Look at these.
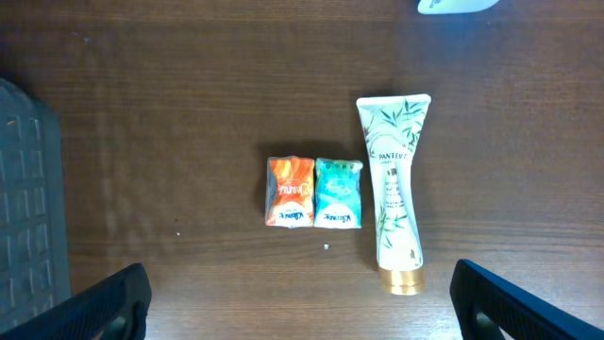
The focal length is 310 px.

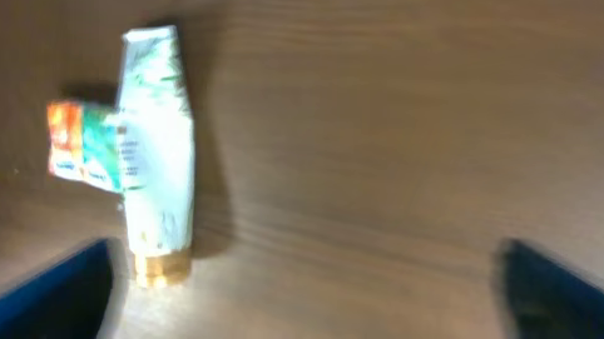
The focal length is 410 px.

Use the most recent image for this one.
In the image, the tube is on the left.
